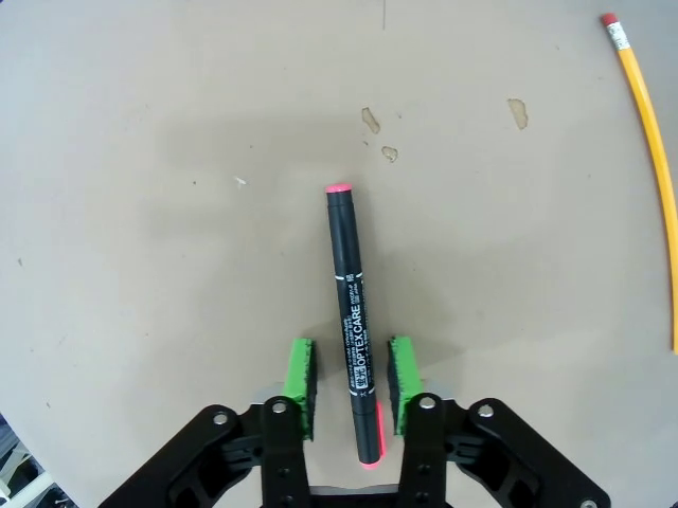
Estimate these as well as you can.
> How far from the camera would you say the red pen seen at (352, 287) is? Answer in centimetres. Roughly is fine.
Estimated at 14 cm.
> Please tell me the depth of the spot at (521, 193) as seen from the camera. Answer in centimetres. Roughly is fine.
About 14 cm.
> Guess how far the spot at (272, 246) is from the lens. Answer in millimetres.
149 mm from the camera.
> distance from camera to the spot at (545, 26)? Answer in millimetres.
Roughly 120 mm.
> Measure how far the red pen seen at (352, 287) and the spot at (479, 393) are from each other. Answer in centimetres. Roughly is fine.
I'd say 8 cm.
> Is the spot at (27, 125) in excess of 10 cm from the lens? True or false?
true
